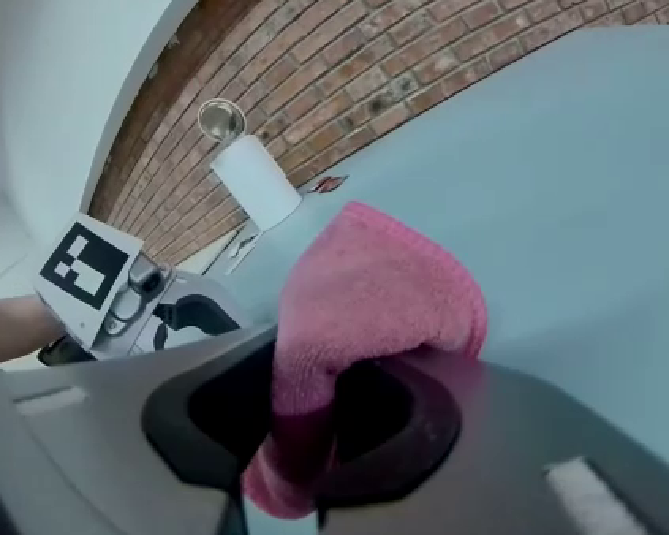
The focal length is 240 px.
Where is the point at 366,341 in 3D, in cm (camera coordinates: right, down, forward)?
(1.1, 2.6, 8.7)

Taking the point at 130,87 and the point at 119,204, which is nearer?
the point at 130,87

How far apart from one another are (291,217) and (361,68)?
0.433m

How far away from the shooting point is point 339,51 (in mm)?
457

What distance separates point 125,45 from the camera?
0.357 meters

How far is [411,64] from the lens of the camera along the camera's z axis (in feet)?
1.488

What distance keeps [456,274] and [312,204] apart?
449 millimetres

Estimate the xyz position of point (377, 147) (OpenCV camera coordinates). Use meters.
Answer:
(0.113, -0.294, 0.547)

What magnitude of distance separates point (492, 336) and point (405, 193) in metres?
0.225

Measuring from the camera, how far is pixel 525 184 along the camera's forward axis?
7.22 inches

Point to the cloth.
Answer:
(375, 284)

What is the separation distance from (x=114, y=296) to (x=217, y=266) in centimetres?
49.0

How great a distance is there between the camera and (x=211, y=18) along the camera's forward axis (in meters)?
0.402

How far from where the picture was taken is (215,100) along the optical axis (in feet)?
1.453

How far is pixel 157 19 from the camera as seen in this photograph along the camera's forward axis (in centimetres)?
31.4

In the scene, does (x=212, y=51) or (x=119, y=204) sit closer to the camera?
(x=212, y=51)

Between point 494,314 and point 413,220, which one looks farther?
point 413,220

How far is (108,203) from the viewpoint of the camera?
1.056 metres
